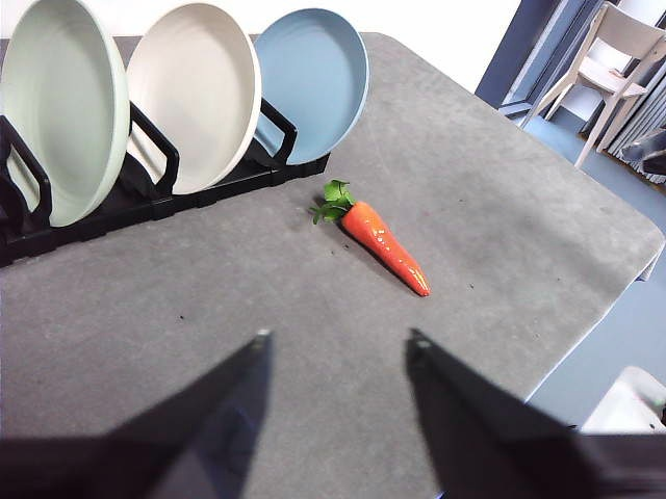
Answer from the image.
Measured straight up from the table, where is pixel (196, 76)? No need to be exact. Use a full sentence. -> Relative to the table, the height of pixel (196, 76) is 11 cm.
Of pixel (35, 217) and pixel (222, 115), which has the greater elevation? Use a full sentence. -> Of pixel (35, 217) and pixel (222, 115), pixel (222, 115) is higher.
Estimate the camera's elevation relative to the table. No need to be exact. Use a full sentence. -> The lens's height over the table is 37 cm.
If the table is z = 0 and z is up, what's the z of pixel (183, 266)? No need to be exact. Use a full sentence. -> Pixel (183, 266) is 0 cm above the table.
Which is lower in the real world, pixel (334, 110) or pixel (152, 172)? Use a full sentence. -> Of pixel (334, 110) and pixel (152, 172), pixel (152, 172) is lower.
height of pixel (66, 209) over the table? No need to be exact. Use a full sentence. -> Relative to the table, the height of pixel (66, 209) is 4 cm.
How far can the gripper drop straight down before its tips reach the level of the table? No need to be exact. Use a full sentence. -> The tool tip's height over the table is 27 cm.
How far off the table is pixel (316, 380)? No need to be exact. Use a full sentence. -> Relative to the table, the height of pixel (316, 380) is 0 cm.
